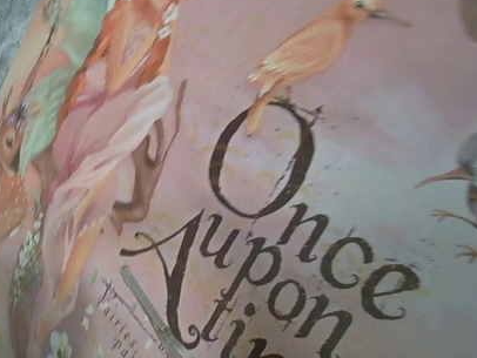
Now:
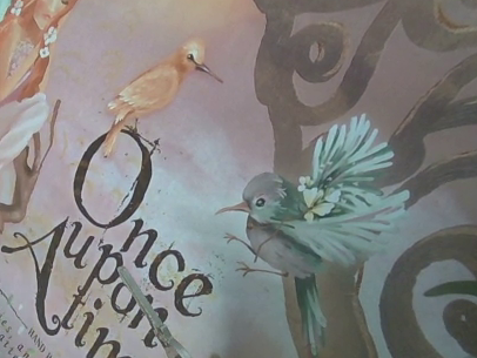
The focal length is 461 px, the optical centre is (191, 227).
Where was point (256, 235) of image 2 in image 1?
moved
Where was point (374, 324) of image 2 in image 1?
out of view
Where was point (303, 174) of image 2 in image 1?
moved
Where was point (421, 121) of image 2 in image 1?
out of view
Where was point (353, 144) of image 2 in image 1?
out of view
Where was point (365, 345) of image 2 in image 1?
out of view
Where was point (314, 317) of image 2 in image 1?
out of view
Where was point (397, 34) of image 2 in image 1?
out of view
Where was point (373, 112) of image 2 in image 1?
out of view
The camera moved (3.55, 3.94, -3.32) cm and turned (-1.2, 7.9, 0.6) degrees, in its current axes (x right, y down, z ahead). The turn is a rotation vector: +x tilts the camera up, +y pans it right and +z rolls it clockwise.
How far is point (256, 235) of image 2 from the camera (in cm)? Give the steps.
Match in image 1: it moved, so can't triangulate
Depth by eye ≈ 10.4 cm
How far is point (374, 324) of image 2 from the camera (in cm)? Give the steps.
Match in image 1: out of view, so can't triangulate
Depth by eye ≈ 8.7 cm
